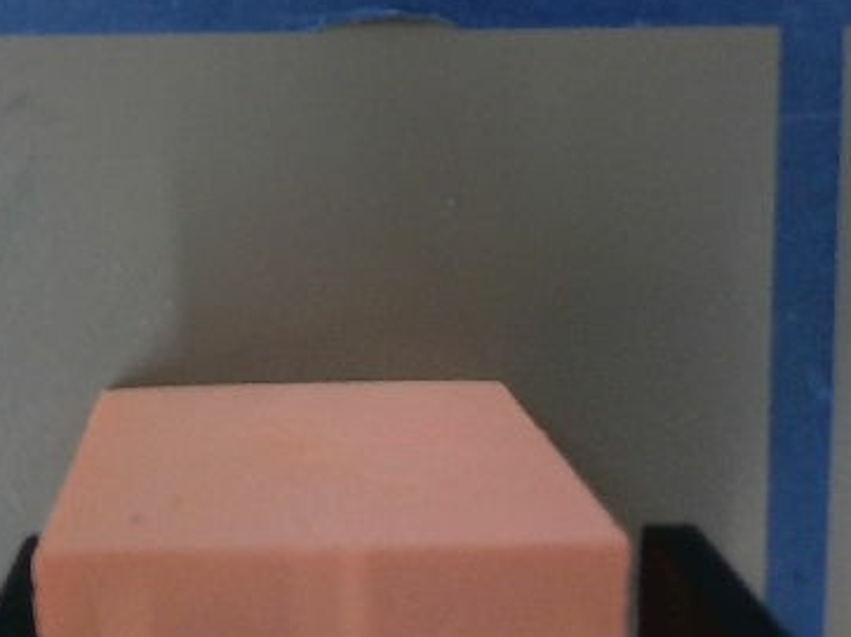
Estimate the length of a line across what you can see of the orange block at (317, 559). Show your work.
True size ~ 6.0 cm
Endpoints: (36, 559), (626, 559)
Apparent size = 626 - 36 = 590 px
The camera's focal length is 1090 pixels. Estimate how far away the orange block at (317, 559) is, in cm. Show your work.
Depth = focal length * true size / apparent size = 1090 * 6.0 / 590 = 11.1 cm
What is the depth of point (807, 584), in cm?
17.3
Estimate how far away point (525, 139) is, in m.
0.17
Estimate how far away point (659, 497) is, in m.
0.17
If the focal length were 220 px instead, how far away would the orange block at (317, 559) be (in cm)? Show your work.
Depth = focal length * true size / apparent size = 220 * 6.0 / 590 = 2.2 cm
